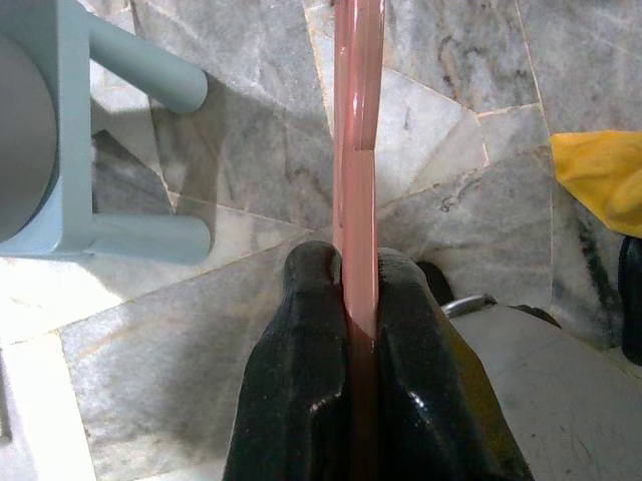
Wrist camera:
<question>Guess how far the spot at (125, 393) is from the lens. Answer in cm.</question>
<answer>77.4 centimeters</answer>
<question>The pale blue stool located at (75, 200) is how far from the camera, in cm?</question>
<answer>47.3 centimeters</answer>
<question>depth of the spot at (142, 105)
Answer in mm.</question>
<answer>758 millimeters</answer>
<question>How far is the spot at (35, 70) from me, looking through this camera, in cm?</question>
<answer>45.0 centimeters</answer>
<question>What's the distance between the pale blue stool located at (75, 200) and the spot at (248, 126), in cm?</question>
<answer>32.9 centimeters</answer>
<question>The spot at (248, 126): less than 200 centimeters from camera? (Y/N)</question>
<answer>Y</answer>
